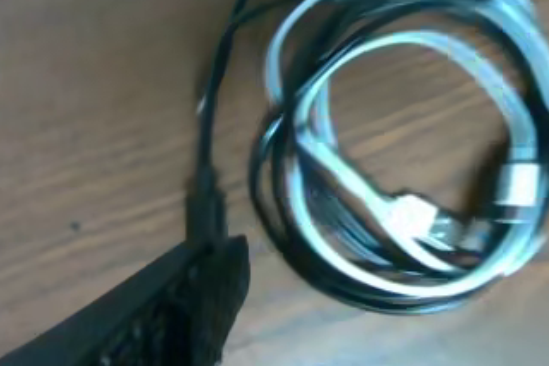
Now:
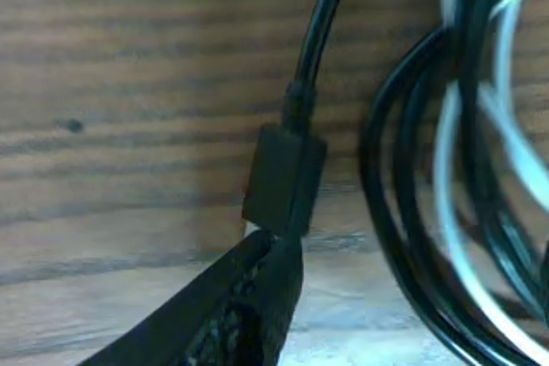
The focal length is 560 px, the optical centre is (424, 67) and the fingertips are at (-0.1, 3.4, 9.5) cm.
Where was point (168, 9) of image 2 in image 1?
[118, 145]
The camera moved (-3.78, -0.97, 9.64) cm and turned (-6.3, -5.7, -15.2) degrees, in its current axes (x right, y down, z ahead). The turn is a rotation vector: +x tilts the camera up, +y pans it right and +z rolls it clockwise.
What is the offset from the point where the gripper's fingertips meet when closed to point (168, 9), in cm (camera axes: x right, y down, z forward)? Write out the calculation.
In image 1: (118, 145)
Lens distortion: small, but the point shifts too little to triangulate reliably
Depth by eye ≈ 12.3 cm
Right of the camera = (x - centre x) * depth / focal length = (168 - 424) * 12.3 / 560 = -5.6 cm
Down from the camera = (y - centre y) * depth / focal length = (9 - 67) * 12.3 / 560 = -1.3 cm
Offset = (right, down, depth) - fingertips = (-5.6, -1.3, 12.3) - (-0.1, 3.4, 9.5) = (-5.5, -4.7, 2.8) cm
Between the fingers? no
